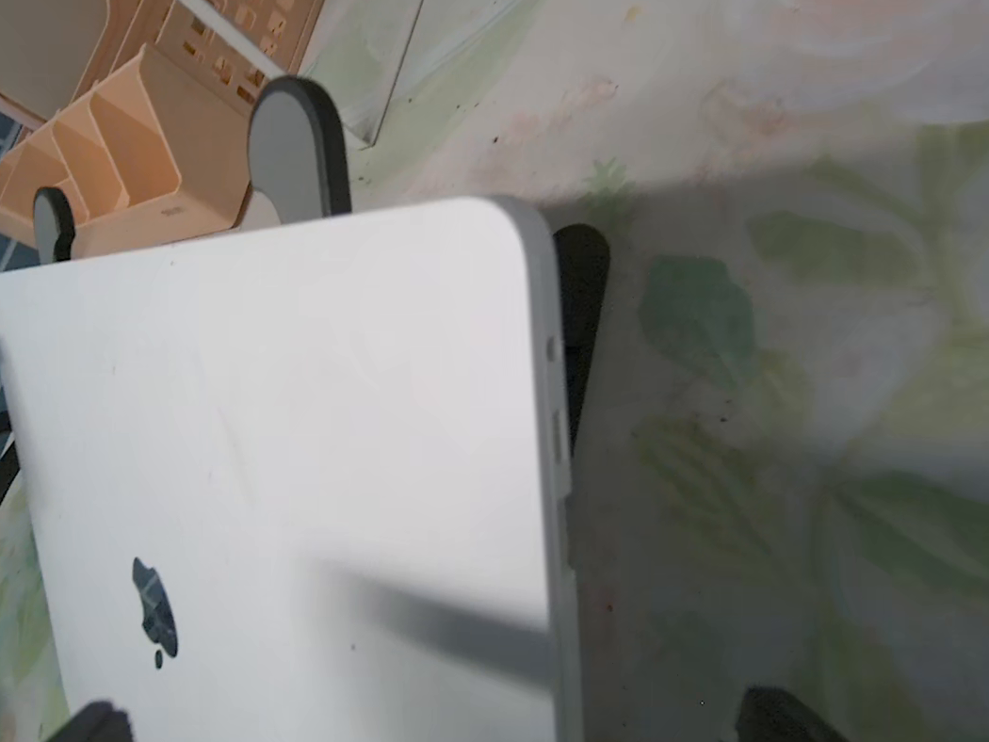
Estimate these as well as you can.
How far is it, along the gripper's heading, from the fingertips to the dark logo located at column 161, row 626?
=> About 3.3 in.
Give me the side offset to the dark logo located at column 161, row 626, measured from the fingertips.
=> 3.3 in to the left.
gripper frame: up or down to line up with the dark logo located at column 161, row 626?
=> Down.
